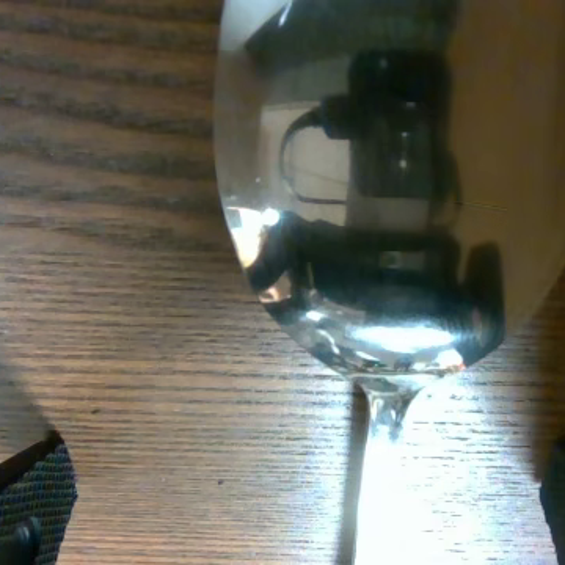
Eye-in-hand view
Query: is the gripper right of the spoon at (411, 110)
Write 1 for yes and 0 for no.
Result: 0
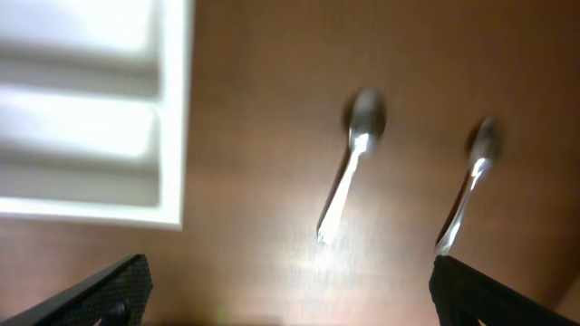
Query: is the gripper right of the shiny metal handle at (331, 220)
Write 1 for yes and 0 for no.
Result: 0
